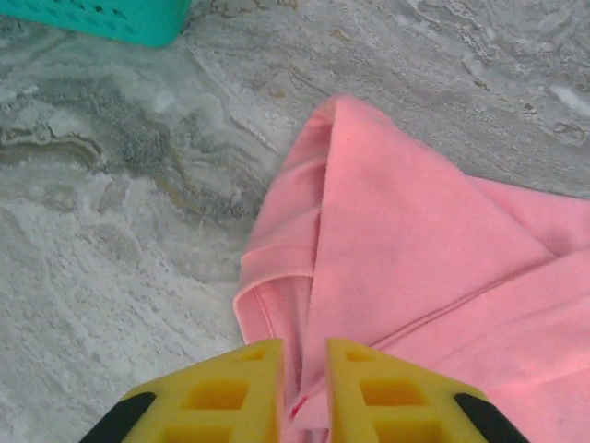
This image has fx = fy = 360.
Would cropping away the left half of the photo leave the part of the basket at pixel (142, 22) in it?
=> no
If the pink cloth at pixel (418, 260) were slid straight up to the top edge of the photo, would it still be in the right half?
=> yes
